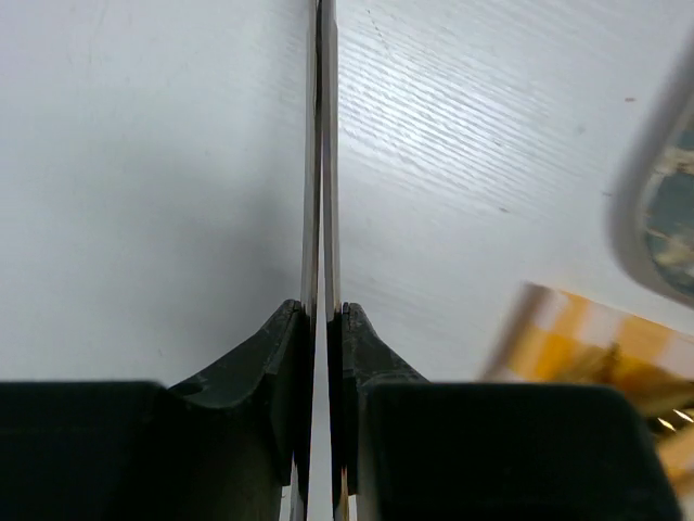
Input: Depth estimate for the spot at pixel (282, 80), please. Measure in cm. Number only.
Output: 19.0
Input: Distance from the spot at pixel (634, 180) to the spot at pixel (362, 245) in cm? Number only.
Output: 13.7
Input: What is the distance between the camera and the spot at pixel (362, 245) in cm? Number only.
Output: 20.9
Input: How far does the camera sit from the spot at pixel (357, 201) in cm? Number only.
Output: 20.3
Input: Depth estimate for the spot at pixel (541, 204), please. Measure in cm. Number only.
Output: 20.8
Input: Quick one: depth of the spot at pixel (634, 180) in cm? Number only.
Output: 20.6
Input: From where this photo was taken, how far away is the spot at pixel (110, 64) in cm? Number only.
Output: 18.6
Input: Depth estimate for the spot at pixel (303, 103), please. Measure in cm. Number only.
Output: 19.2
